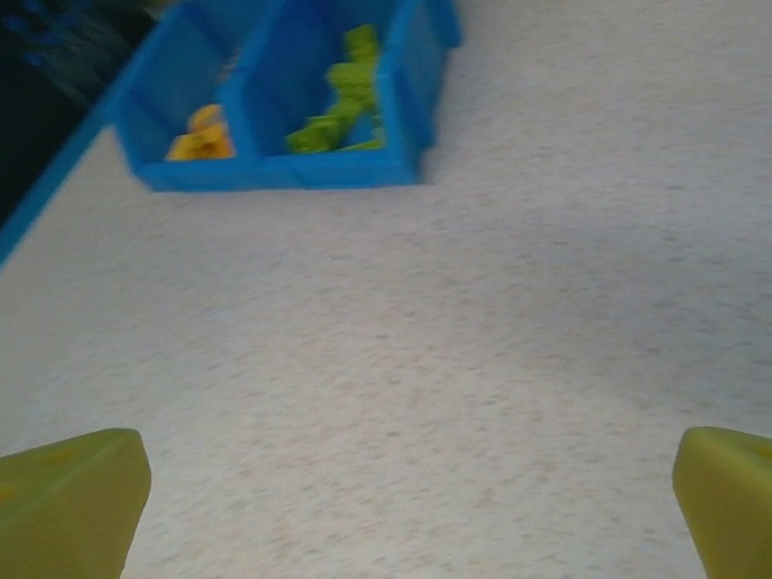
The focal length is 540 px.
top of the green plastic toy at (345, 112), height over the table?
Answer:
Its top is 21 mm up.
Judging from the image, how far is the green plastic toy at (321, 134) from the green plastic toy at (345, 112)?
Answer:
Somewhere around 41 mm.
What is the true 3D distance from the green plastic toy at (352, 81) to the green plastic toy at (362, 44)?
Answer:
About 69 mm, straight-line.
